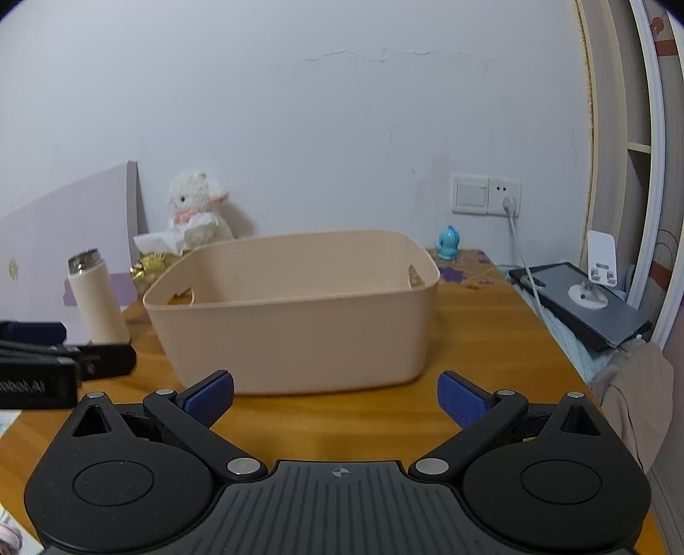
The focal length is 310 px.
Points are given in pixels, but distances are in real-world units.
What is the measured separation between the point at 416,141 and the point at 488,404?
2.151 feet

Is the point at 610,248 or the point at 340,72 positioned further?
the point at 340,72

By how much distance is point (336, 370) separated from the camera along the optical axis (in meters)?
0.29

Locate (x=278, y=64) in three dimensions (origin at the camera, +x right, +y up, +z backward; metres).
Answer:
(-0.134, 0.517, -0.554)

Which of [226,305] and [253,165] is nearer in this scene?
[226,305]

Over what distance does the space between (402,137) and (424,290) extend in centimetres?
49.4

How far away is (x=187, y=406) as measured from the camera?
9.0cm

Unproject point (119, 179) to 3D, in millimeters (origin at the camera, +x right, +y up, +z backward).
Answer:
(-566, 309, -640)

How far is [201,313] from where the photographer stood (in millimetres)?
254

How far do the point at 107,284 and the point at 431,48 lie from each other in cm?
75.6

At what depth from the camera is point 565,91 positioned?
49.6 centimetres

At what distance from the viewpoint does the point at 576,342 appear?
0.46m

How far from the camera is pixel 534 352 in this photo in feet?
1.15

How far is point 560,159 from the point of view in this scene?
0.58 meters

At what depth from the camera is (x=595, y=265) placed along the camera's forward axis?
0.46m

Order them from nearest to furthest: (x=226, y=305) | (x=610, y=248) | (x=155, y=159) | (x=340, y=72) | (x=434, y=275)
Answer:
(x=226, y=305) → (x=434, y=275) → (x=610, y=248) → (x=340, y=72) → (x=155, y=159)

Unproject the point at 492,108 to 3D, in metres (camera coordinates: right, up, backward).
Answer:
(0.340, 0.425, -0.556)

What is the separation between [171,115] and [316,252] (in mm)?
572

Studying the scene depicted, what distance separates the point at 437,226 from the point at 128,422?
71.6 cm

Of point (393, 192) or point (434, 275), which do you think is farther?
point (393, 192)

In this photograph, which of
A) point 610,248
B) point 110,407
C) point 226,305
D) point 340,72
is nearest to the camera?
point 110,407

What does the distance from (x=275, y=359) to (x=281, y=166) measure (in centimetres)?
52.5

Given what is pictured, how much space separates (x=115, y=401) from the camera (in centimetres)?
30.3
